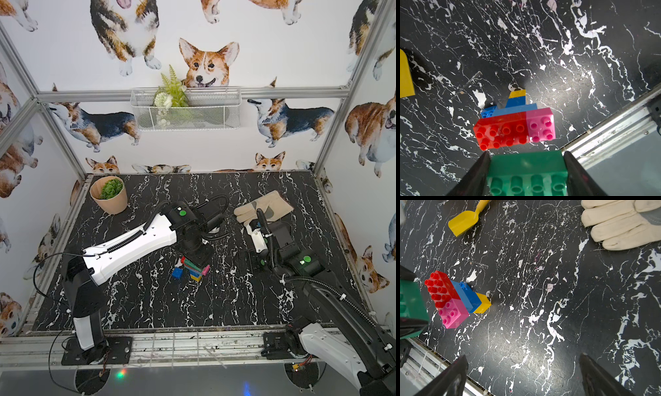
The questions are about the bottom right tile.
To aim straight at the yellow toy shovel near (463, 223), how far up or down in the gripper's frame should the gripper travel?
up: 4.6in
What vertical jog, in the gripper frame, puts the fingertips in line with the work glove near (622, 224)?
up: 4.1in
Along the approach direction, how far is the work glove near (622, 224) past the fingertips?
7.5in
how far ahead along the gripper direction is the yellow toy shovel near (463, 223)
12.7in
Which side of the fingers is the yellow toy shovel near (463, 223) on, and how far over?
left: 7.2in
